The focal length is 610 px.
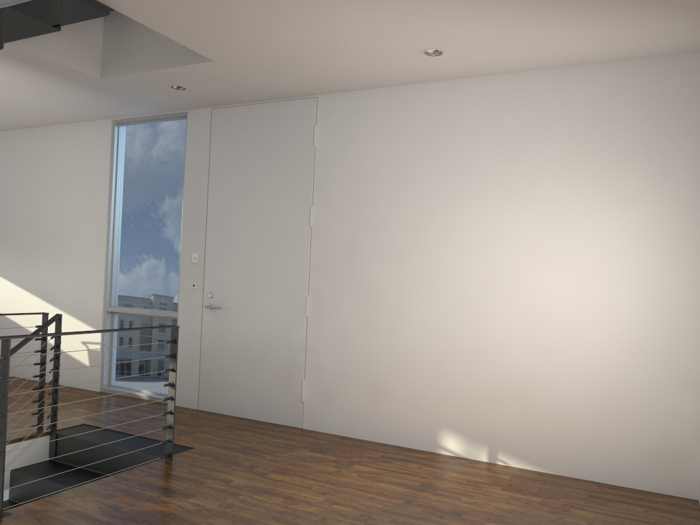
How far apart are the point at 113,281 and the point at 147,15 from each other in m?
2.60

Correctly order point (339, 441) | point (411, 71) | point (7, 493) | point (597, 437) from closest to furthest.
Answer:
1. point (597, 437)
2. point (411, 71)
3. point (339, 441)
4. point (7, 493)

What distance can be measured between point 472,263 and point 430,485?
4.12 feet

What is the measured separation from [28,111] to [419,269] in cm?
339

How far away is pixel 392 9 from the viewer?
106 inches

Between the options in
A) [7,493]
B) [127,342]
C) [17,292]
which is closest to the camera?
[7,493]

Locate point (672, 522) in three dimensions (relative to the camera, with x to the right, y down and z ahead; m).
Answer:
(1.41, 1.07, 2.65)

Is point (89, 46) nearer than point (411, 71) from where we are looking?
No

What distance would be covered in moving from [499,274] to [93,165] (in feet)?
11.3

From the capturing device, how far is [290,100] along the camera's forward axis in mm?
4089

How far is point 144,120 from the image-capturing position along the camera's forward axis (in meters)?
4.77

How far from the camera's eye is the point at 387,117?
3.76m

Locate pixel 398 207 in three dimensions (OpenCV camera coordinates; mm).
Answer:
(299, -434, 3709)

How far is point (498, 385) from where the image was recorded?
11.2ft

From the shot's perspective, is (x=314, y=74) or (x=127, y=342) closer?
(x=314, y=74)

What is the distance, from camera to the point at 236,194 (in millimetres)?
4273

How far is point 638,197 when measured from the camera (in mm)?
3101

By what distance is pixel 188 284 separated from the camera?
4465mm

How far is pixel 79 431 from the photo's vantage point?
3.69 m

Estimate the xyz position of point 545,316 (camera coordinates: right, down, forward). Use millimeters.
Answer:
(1062, 206, 3298)

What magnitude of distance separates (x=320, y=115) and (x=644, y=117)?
6.33 ft

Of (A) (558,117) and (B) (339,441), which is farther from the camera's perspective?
(B) (339,441)

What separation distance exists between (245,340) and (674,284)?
8.73ft
